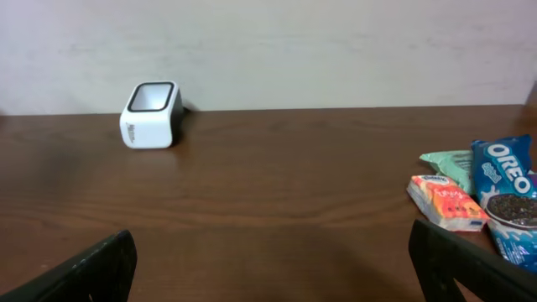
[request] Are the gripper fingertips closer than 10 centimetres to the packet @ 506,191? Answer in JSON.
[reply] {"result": false}
